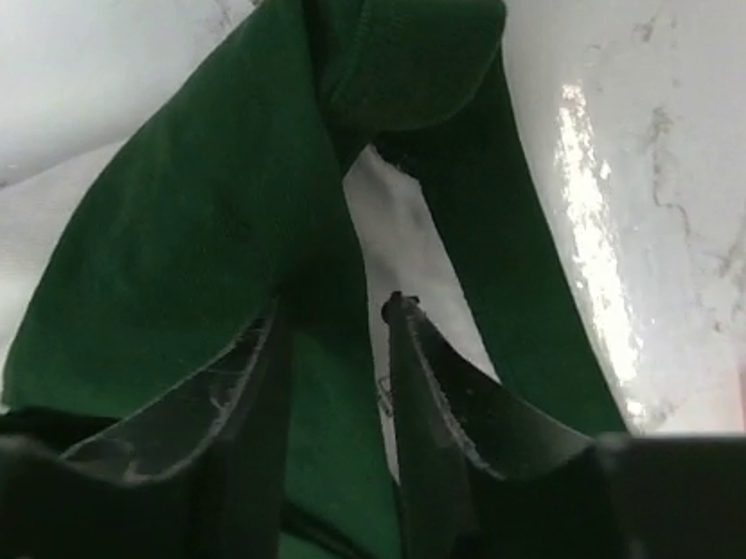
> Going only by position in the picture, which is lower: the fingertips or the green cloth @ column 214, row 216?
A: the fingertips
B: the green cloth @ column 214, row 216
A: the fingertips
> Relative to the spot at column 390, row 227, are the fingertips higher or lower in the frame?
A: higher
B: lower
B: lower
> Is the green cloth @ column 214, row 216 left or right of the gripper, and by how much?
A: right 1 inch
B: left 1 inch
B: left 1 inch
